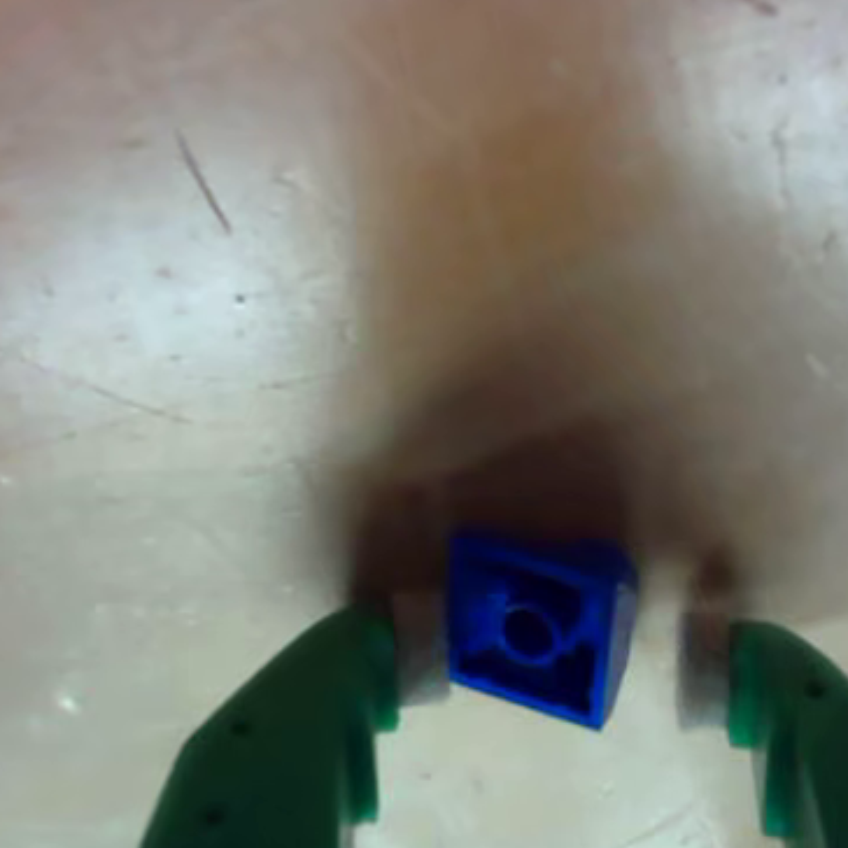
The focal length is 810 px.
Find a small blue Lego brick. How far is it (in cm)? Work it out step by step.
Location: (539, 613)
Edge pixels: (534, 707), (545, 547)
Size in the image = √((545 - 534)² + (707 - 547)²) = 160 px
Real size ≈ 2.4 cm
Depth = focal length × real size / size in the image = 810 × 2.4 / 160 = 12.2 cm
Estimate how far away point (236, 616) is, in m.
0.130
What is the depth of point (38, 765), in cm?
14.2
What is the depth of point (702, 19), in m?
0.096
